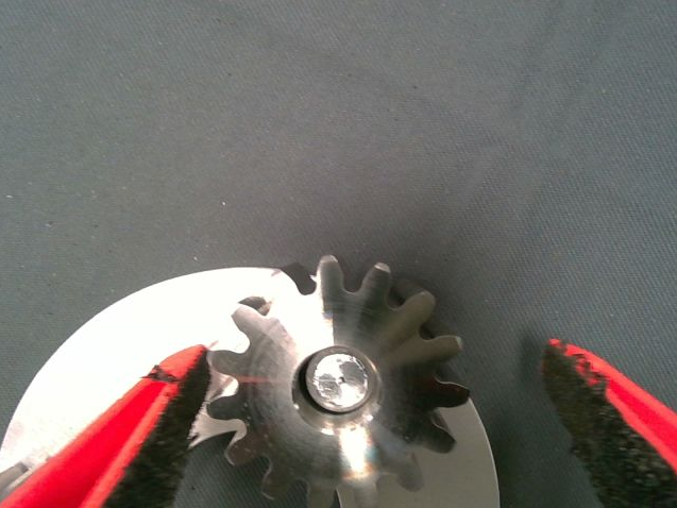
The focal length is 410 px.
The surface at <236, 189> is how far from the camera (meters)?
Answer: The camera is 0.116 m from the surface at <236, 189>.
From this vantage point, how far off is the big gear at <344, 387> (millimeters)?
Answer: Maybe 81 mm.
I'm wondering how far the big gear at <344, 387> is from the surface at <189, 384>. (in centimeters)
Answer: Somewhere around 3.2 cm.
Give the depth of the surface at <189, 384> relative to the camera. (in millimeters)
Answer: It's about 83 mm away.
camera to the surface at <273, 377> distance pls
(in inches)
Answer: 3.2 in.
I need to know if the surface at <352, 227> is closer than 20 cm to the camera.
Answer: yep
